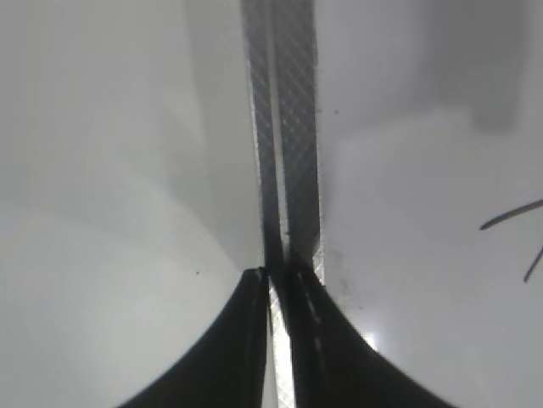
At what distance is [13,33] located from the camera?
107 millimetres

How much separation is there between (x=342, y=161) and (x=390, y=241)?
2.8 centimetres

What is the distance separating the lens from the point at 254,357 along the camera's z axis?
3.00 inches

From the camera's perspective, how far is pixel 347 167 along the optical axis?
0.370 feet

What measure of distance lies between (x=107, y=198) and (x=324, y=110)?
0.07 metres

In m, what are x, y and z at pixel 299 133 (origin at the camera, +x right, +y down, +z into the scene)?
(0.008, -0.015, 0.110)

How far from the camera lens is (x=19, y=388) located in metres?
0.15

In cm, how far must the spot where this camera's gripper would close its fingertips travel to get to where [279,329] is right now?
1.7

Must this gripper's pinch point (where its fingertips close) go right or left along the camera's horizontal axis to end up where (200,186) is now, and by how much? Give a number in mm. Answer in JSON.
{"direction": "left", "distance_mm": 23}

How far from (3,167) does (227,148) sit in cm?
6.4

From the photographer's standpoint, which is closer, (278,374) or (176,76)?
(176,76)

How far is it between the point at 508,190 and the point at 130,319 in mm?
119

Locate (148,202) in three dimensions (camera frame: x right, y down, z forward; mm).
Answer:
(-36, 4, 121)

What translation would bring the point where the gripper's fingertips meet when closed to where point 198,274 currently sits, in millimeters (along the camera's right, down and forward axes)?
(-25, -6, 8)

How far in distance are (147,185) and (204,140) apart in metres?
0.02

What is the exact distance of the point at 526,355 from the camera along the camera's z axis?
13.3cm

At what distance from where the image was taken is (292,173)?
0.374 feet

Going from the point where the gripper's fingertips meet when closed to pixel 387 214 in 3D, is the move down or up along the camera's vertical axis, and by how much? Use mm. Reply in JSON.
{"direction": "up", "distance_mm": 25}

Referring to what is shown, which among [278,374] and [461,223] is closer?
[461,223]

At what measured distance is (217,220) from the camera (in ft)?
0.40

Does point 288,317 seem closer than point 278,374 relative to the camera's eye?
Yes

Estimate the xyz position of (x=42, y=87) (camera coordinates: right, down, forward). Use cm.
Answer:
(-6.0, -2.7, 11.1)

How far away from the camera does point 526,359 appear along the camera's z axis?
133 millimetres

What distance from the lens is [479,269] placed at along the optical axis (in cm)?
12.1

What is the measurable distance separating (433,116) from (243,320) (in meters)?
0.07
